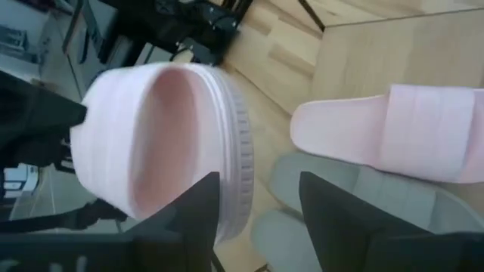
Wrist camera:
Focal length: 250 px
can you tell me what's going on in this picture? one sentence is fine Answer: a pink slide sandal is held up close to the camera, with another pink one and some grey ones lying on the floor nearby.
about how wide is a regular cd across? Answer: a regular cd is about 12 cm across.
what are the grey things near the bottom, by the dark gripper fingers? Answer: grey slide sandals
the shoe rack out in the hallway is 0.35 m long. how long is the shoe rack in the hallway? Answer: the shoe rack is 0.35 m long.
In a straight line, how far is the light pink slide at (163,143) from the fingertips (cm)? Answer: roughly 7.5 centimeters
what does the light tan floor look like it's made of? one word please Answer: wood
